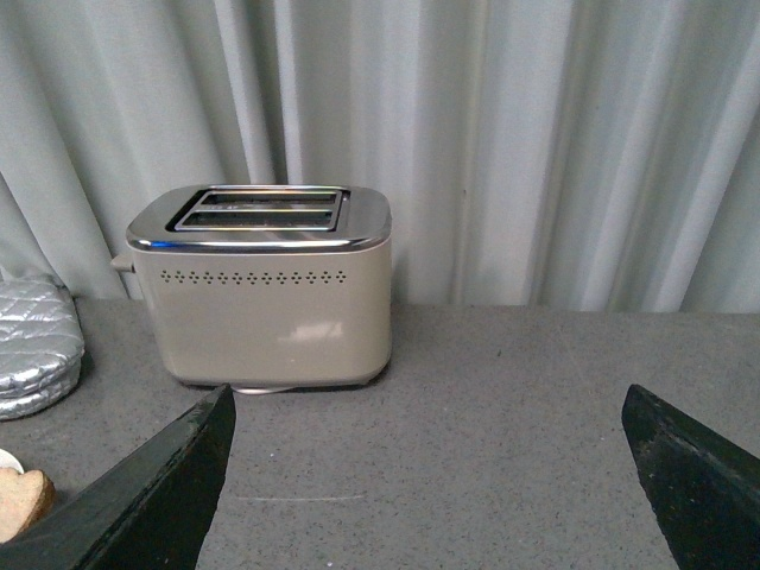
1. How far am I from the toaster, measured at the fingertips, in millimeters?
343
2. How far am I from the bread, measured at the fingertips, in millimeters?
402
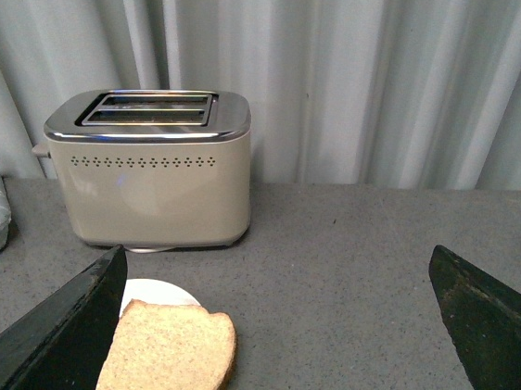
3. How far am I from the bread, measured at the fingertips, in millimeters?
305
4. How far am I from the toaster, measured at the fingertips, in millimeters?
344
